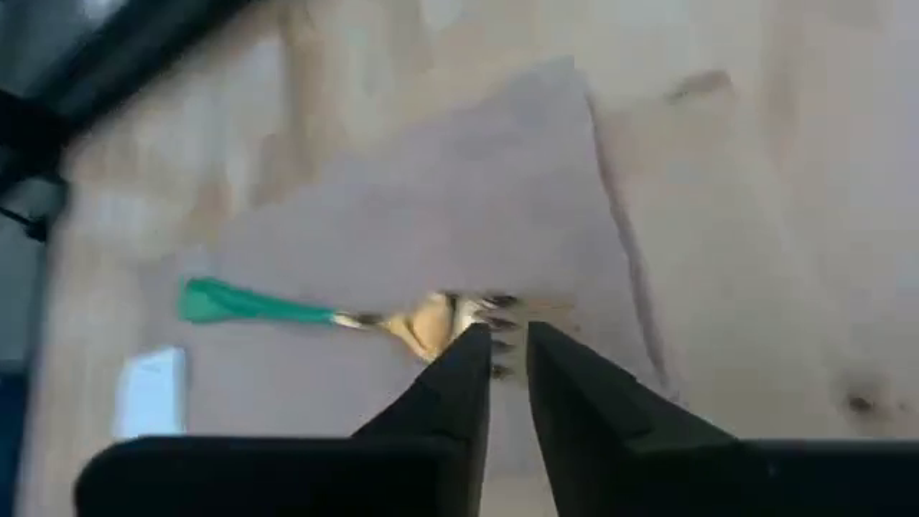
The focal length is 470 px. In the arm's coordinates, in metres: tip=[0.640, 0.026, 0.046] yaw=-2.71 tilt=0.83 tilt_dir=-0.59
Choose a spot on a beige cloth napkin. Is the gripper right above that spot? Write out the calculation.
Beige cloth napkin: at (467, 208)
Spot straight below the gripper: (560, 356)
Gap right in the picture ≈ -0.025 m
Gap up in the picture ≈ 0.050 m
Picture right, in the arm's axes = (cos(yaw), sin(yaw)) = (cos(-2.71), sin(-2.71)) = (-0.908, -0.418)
Picture up, in the arm's axes = (-sin(yaw), cos(yaw)) = (0.418, -0.908)
Move = gap right × picture right + gap up × picture up = -0.025 × (-0.908, -0.418) + 0.050 × (0.418, -0.908) = (0.044, -0.035) m
New position = tip + move = (0.640, 0.026) + (0.044, -0.035) = (0.684, -0.009) m
Distance to move = √(0.044² + (-0.035)²) = 0.056 m
Lined up (within 0.02 m)? 0.056 ≥ 0.02, so no
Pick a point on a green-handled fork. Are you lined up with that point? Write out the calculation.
Green-handled fork: at (216, 302)
Spot straight below the gripper: (560, 356)
Gap right in the picture ≈ -0.161 m
Gap up in the picture ≈ 0.032 m
Picture right, in the arm's axes = (cos(yaw), sin(yaw)) = (cos(-2.71), sin(-2.71)) = (-0.908, -0.418)
Picture up, in the arm's axes = (-sin(yaw), cos(yaw)) = (0.418, -0.908)
Move = gap right × picture right + gap up × picture up = -0.161 × (-0.908, -0.418) + 0.032 × (0.418, -0.908) = (0.160, 0.038) m
New position = tip + move = (0.640, 0.026) + (0.160, 0.038) = (0.800, 0.064) m
Distance to move = √(0.160² + 0.038²) = 0.164 m
Lined up (within 0.02 m)? 0.164 ≥ 0.02, so no
